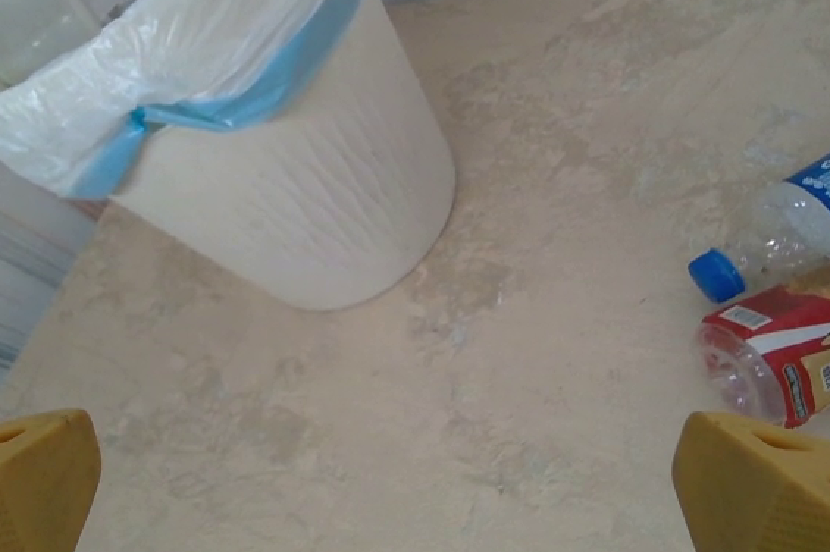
Checking: how far is the blue label @ <827, 178> from my camera right now? No need to be exact.
=> Close to 13 in.
Forward distance along the gripper's axis, fingertips to the blue cap @ <716, 276>? No need to be exact.
=> Still 9 in.
Does the blue label @ <827, 178> sit on the left-hand side of the gripper in this picture?
=> No
